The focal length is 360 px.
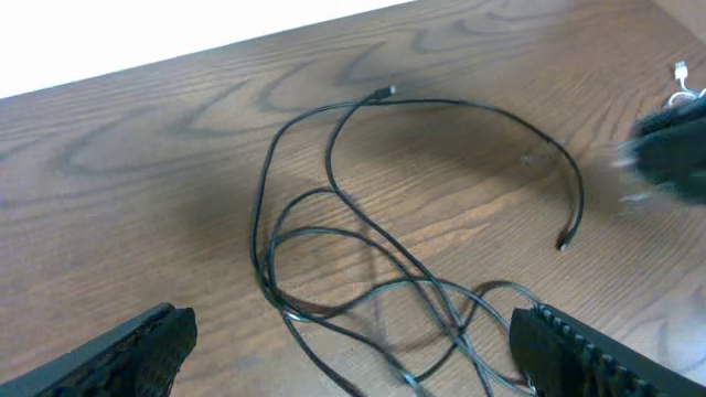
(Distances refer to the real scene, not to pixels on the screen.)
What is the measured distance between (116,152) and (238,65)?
169 millimetres

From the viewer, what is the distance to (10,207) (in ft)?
1.02

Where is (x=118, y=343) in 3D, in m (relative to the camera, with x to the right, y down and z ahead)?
(-0.047, 0.029, 0.071)

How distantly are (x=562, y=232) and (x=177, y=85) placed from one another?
0.47m

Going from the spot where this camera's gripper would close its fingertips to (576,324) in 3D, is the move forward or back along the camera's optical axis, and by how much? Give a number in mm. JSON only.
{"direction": "back", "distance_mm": 18}

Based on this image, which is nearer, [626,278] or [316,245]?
[316,245]

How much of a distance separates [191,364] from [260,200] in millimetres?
154

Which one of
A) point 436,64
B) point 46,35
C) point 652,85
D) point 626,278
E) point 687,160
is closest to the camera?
point 687,160

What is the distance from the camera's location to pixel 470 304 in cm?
34.8

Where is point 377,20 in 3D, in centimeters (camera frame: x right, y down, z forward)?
(3.2, -25.8, 51.5)

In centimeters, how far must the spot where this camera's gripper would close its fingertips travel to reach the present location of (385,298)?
24.9

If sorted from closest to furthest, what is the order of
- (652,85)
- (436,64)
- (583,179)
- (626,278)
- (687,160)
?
(687,160)
(626,278)
(583,179)
(436,64)
(652,85)

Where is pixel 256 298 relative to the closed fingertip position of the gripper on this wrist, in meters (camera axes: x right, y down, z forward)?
(-0.086, 0.054, 0.219)

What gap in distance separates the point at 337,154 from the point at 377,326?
0.18 meters

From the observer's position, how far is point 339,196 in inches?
14.76

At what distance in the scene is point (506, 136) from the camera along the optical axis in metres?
0.46

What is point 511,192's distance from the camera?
0.42m

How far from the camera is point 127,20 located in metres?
0.36

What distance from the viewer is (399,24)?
1.704 ft

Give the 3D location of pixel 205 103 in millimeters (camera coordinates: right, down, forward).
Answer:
(-166, -107, 397)

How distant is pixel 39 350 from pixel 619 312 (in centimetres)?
52.8

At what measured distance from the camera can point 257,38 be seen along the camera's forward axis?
17.93 inches

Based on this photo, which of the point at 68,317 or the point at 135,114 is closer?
the point at 68,317

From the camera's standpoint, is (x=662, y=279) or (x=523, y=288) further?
(x=662, y=279)

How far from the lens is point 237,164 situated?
37.0cm

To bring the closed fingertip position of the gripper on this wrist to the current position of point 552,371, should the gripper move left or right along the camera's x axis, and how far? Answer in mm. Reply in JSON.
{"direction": "right", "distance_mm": 43}

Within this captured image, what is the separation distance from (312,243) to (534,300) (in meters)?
0.23
